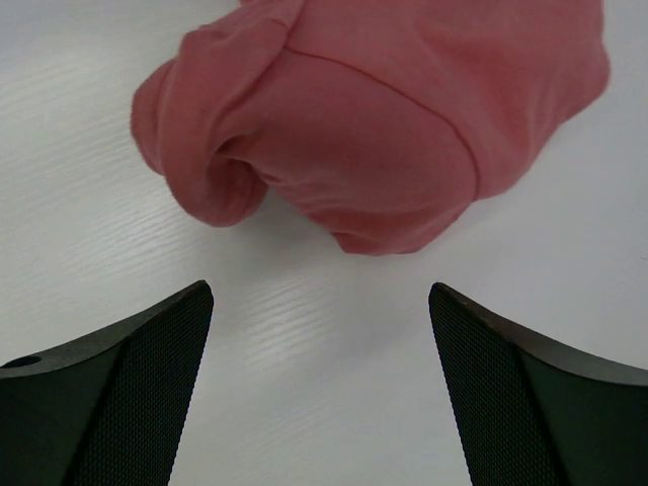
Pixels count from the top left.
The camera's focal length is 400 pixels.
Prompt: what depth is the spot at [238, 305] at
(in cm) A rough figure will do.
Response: 24 cm

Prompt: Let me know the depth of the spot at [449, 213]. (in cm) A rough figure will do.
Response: 18 cm

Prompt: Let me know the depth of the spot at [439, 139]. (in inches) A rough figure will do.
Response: 6 in

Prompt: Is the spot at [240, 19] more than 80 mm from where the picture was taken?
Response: yes

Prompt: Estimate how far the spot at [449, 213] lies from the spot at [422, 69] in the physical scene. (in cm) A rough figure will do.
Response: 7 cm

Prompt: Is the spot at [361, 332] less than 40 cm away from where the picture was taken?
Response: yes

